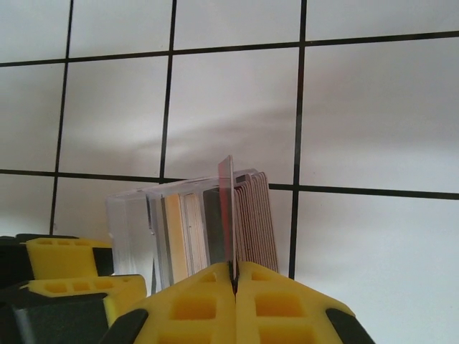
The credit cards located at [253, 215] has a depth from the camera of 4.8 inches.
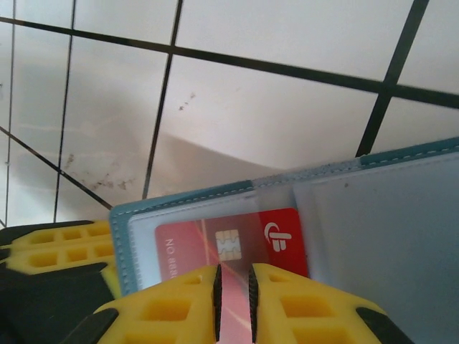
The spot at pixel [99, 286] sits 4.3 inches from the camera.
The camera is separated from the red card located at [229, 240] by 4.0 inches.
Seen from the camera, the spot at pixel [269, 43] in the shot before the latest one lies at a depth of 7.9 inches.
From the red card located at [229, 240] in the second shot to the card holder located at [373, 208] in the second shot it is 1.9 inches.
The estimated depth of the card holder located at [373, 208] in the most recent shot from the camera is 3.5 inches.
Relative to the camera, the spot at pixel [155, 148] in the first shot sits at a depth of 8.6 inches.
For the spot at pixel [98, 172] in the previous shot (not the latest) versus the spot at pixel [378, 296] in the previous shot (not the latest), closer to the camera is the spot at pixel [378, 296] in the previous shot (not the latest).
